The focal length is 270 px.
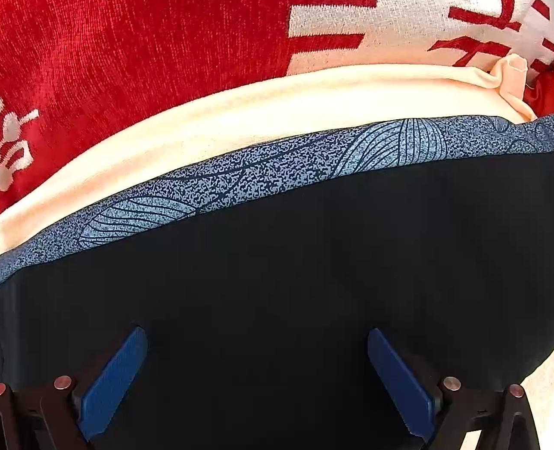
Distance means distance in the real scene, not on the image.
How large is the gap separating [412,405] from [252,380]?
88 mm

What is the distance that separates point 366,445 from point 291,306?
0.308ft

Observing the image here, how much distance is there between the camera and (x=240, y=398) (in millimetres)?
123

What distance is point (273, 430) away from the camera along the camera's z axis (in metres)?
0.113

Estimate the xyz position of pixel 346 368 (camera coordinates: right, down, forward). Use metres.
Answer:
(0.039, 0.077, 0.126)

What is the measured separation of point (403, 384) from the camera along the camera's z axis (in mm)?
81

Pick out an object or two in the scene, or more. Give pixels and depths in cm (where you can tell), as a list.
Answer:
- wide blue-grey waistband (253, 171)
- pants (275, 300): 13.7 cm

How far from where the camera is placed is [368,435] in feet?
0.348

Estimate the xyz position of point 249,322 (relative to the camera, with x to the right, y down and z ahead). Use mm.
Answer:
(-14, 53, 137)

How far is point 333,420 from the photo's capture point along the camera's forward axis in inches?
4.47

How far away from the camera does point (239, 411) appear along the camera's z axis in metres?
0.119

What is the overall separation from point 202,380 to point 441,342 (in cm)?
14.1

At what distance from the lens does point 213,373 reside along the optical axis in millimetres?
129

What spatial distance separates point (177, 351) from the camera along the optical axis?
133 mm
